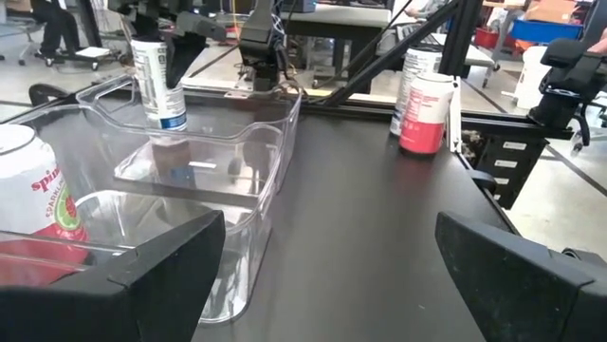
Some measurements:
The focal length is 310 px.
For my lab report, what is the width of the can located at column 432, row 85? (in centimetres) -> It measures about 6.1 centimetres.
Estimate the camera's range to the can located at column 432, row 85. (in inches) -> Close to 18.3 inches.
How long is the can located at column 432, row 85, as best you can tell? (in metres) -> It measures roughly 0.126 metres.
